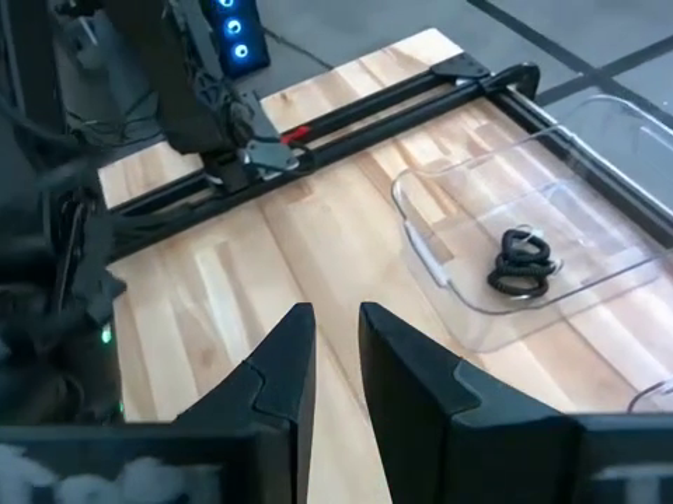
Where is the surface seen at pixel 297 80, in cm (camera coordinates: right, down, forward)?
(-18.3, -80.6, 212.4)

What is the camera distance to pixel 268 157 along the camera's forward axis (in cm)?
56.9

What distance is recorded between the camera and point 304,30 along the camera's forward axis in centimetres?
238.4

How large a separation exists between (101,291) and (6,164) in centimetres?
8.1

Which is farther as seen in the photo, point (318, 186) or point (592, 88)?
point (592, 88)

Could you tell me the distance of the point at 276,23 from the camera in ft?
8.049

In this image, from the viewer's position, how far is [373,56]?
726mm

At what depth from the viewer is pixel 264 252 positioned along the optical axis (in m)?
0.542

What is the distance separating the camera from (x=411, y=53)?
71.8 centimetres

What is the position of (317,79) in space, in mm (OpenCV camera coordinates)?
(-31, -271, 711)

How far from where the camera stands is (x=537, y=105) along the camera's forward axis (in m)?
0.618

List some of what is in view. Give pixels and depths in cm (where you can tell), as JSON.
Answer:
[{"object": "black spring keychain", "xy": [522, 263], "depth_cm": 47.4}, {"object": "clear plastic trays", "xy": [620, 210]}]

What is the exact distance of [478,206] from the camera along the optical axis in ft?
1.785

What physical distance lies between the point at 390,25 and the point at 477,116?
76.36 inches

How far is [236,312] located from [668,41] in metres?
2.313

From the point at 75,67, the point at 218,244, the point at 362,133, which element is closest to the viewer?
the point at 218,244

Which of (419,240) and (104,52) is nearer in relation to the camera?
(419,240)

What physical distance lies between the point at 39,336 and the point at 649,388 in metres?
0.469
